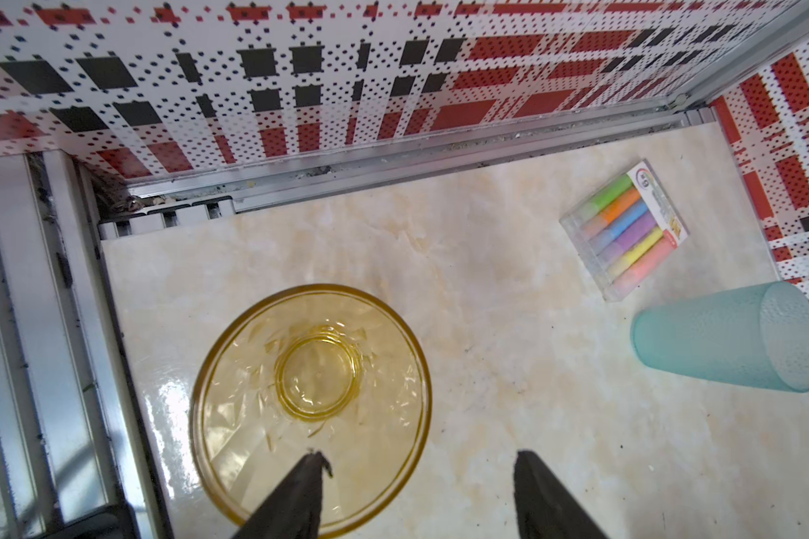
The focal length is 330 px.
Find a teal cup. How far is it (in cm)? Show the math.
Pixel: (742, 336)
Opposite edges: (723, 382), (734, 289)
Span in the image = sqrt((734 - 723)^2 + (382 - 289)^2) = 94 px
Physical span ≈ 7.2 cm
Depth = focal length * physical span / span in the image = 330 * 7.2 / 94 = 25.3 cm
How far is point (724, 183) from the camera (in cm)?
43.8
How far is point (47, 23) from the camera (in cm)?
15.1
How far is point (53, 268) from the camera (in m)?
0.209
